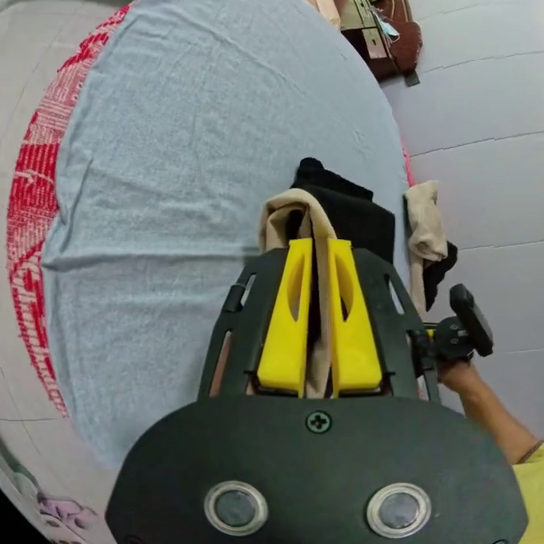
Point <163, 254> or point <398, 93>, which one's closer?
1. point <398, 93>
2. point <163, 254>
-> 2
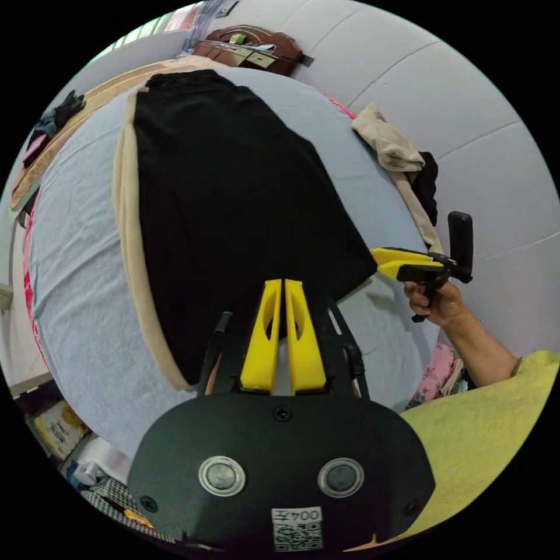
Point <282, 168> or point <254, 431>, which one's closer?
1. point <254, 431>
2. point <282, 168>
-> 1
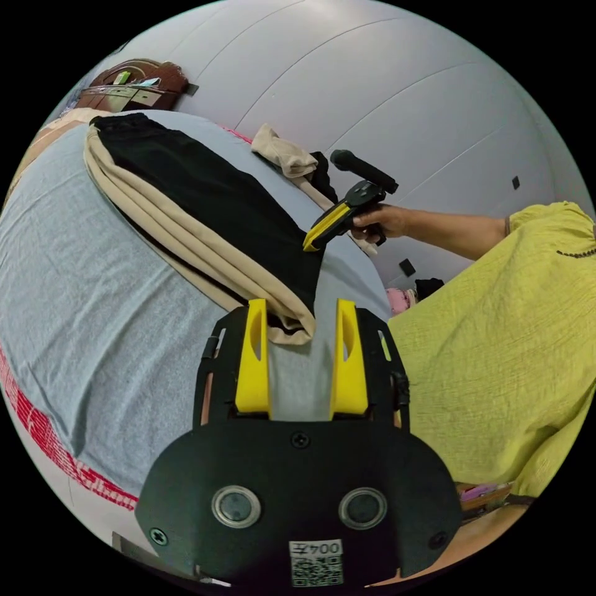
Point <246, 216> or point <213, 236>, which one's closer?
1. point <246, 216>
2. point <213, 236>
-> 2
